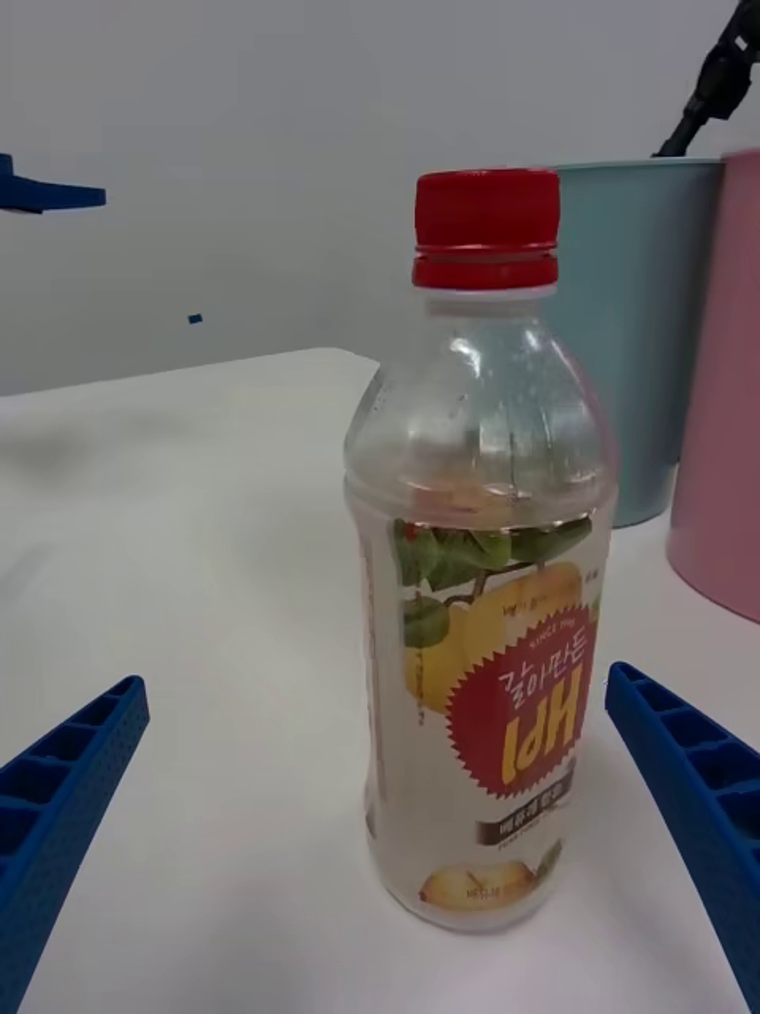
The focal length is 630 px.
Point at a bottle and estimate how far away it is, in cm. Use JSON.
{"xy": [482, 495], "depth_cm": 13.1}
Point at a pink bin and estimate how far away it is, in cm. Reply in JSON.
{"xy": [716, 509], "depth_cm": 32.9}
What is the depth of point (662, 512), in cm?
44.0
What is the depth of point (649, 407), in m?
0.39
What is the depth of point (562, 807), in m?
0.19
